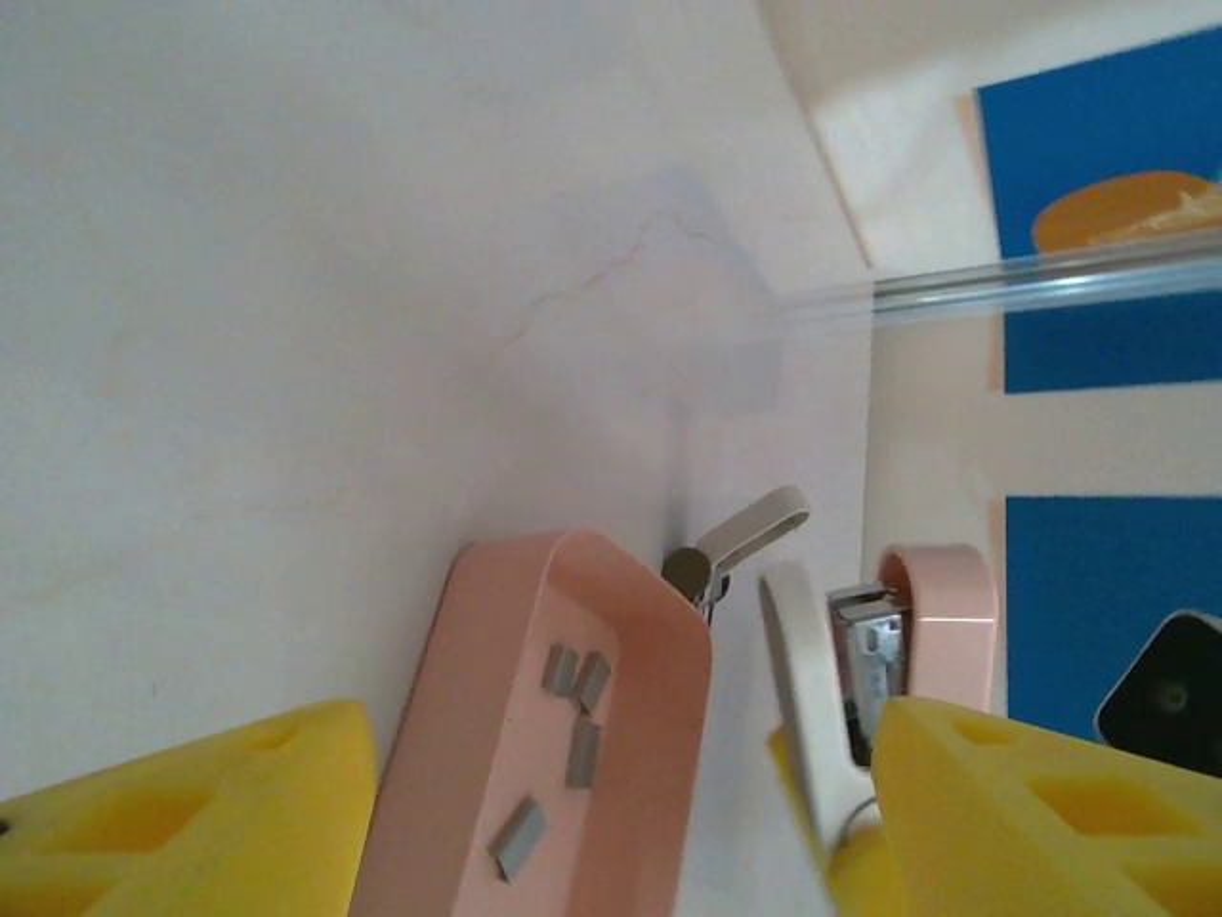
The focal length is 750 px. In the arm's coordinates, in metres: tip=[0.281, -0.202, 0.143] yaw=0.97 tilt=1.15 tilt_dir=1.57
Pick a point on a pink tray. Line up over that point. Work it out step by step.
Pink tray: at (482, 744)
Spot straight below the gripper: (91, 657)
Gap right in the image ≈ 0.079 m
Gap up in the image ≈ -0.033 m
Image right, in the arm's axes = (cos(yaw), sin(yaw)) = (cos(0.97), sin(0.97)) = (0.565, 0.825)
Image up, in the arm's axes = (-sin(yaw), cos(yaw)) = (-0.825, 0.565)
Move = gap right × image right + gap up × image up = 0.079 × (0.565, 0.825) + (-0.033) × (-0.825, 0.565) = (0.072, 0.047) m
Target = tip + move = (0.281, -0.202) + (0.072, 0.047) = (0.353, -0.155) m
Distance to move = √(0.072² + 0.047²) = 0.086 m
Lined up before the move (within 0.02 m)? 0.086 ≥ 0.02, so no
